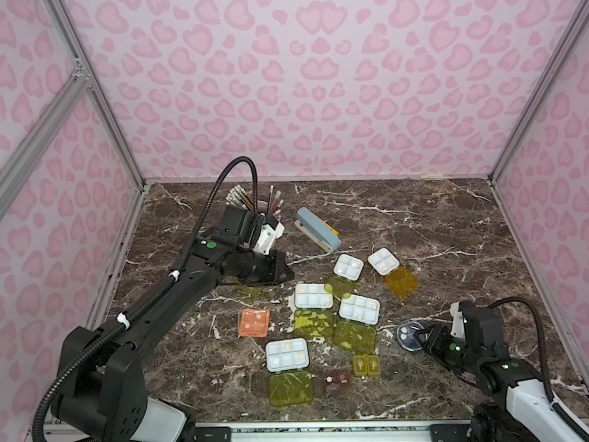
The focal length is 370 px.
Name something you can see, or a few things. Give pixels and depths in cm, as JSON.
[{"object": "small yellow pillbox", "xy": [363, 364], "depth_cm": 83.9}, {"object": "small dark red pillbox", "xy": [337, 378], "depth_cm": 84.1}, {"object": "blue grey stapler", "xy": [310, 224], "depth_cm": 105.2}, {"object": "white pillbox yellow lid", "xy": [403, 282], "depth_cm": 99.2}]
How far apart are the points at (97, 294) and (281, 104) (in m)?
0.740
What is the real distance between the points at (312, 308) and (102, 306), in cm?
55.7
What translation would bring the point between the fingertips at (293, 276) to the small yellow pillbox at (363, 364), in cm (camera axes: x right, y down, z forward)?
15.8, 19.9, 1.6
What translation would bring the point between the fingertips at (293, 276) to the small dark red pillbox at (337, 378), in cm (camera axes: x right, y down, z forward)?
9.9, 23.1, 1.8
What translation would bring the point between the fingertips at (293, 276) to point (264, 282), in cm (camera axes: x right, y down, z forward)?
-5.5, -0.5, -9.0
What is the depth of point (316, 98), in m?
1.056
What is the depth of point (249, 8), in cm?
87.6
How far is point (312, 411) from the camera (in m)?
0.798
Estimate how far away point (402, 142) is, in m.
1.168
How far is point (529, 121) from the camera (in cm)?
106.8
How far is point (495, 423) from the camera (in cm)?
64.4
